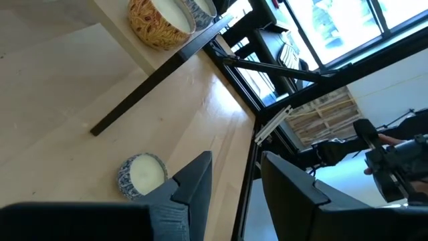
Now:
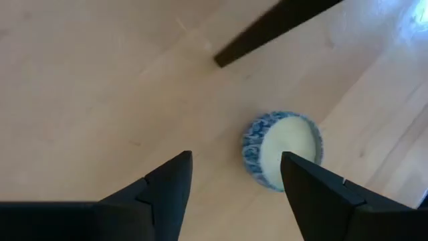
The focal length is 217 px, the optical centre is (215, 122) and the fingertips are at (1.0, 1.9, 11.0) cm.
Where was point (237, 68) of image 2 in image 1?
[106, 135]
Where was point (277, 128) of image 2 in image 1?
[137, 161]
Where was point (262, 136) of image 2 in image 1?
[129, 166]
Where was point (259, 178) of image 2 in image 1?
[132, 193]
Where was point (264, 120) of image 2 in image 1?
[129, 159]
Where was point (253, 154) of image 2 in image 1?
[125, 178]
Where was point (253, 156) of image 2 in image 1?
[126, 180]
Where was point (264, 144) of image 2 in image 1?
[131, 171]
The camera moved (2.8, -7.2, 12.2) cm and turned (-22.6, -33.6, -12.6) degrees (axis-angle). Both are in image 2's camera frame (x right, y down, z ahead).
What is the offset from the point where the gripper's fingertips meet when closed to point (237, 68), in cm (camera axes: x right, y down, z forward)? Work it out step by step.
Match in image 1: (106, 135)
Lens distortion: small
With the camera's turn undone = (106, 135) rotated by (22.6, 33.6, 12.6) degrees = (249, 38)
Disparity in y = 38 − 68 = -30 px
Pixels from centre = 38 − 122 = -84 px
Depth = (focal length × move down − pixels from centre × move ahead) ÷ disparity = (217 × (-7.2) − (-84) × 12.2) ÷ (-30) = (-1562.4 − (-1024.8)) ÷ (-30) = -537.6 ÷ (-30) = 17.9 cm
Right of the camera = (x − centre x) × depth ÷ focal length = (237 − 215) × 17.9 ÷ 217 = 1.8 cm
Down from the camera = (y − centre y) × depth ÷ focal length = (68 − 122) × 17.9 ÷ 217 = -4.5 cm
From the fingertips = (right, down, depth) − fingertips = (1.8, -4.5, 17.9) − (1.0, 1.9, 11.0) = (0.8, -6.4, 6.9) cm
Would closing now pinch that exact spot? no
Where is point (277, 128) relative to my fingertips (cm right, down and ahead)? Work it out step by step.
Match in image 1: (137, 161)
Lens distortion: small
With the camera's turn undone = (137, 161) rotated by (22.6, 33.6, 12.6) degrees = (272, 69)
Disparity in y = 69 − 128 = -59 px
Pixels from centre = 69 − 122 = -53 px
Depth = (focal length × move down − pixels from centre × move ahead) ÷ disparity = (217 × (-7.2) − (-53) × 12.2) ÷ (-59) = (-1562.4 − (-646.6)) ÷ (-59) = -915.8 ÷ (-59) = 15.5 cm
Right of the camera = (x − centre x) × depth ÷ focal length = (277 − 215) × 15.5 ÷ 217 = 4.4 cm
Down from the camera = (y − centre y) × depth ÷ focal length = (128 − 122) × 15.5 ÷ 217 = 0.4 cm
From the fingertips = (right, down, depth) − fingertips = (4.4, 0.4, 15.5) − (1.0, 1.9, 11.0) = (3.4, -1.5, 4.5) cm
Would closing now pinch that exact spot? no
